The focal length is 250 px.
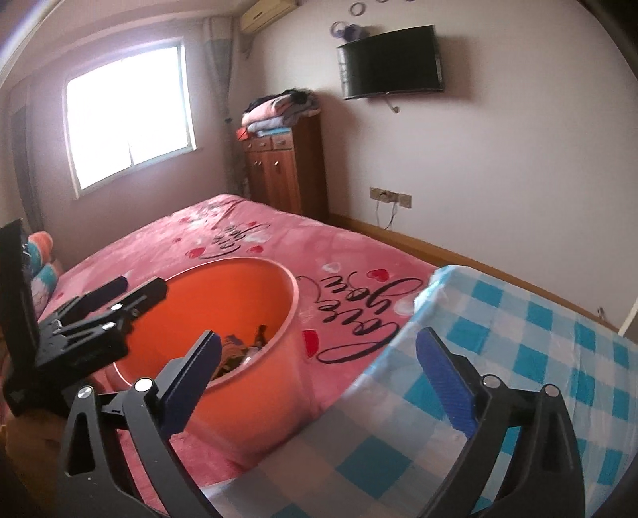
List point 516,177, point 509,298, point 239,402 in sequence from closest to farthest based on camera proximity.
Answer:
1. point 239,402
2. point 509,298
3. point 516,177

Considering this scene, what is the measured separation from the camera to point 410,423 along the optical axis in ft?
0.700

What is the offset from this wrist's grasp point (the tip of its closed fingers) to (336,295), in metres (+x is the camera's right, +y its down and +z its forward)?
(0.034, 0.039, 0.447)

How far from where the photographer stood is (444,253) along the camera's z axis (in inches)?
59.10

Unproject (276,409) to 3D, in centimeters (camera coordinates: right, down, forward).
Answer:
(-4.1, 13.3, 19.3)

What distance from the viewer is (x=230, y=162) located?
8.067ft

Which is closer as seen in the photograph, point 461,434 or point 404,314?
point 461,434

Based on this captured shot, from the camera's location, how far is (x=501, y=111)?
2.665 ft

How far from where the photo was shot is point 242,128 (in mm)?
2069

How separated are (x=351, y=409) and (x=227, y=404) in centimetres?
15.2

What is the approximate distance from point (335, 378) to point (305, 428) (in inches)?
6.67

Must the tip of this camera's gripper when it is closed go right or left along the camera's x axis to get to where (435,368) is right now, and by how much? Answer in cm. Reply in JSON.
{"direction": "right", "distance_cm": 4.7}

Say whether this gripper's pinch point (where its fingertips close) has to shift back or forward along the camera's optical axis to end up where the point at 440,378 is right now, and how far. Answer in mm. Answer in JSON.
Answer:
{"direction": "back", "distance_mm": 47}

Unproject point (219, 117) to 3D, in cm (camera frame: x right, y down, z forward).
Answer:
(-108.5, -156.7, 213.4)

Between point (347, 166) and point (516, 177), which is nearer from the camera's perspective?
point (516, 177)

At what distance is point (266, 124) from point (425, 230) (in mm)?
1460

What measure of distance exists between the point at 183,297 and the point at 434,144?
4.811 ft

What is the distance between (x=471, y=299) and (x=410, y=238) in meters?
1.399

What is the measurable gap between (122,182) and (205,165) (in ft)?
3.067

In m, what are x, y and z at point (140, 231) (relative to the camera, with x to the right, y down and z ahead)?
(-1.176, -0.210, 1.280)

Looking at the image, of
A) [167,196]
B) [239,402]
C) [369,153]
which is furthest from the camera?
[167,196]

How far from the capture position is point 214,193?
2471 mm

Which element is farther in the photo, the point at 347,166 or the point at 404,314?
the point at 347,166

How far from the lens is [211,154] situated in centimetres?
228.3

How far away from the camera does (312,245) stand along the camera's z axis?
78.0 centimetres

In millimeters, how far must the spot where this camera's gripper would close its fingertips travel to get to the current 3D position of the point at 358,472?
180

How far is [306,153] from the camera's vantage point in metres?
1.830
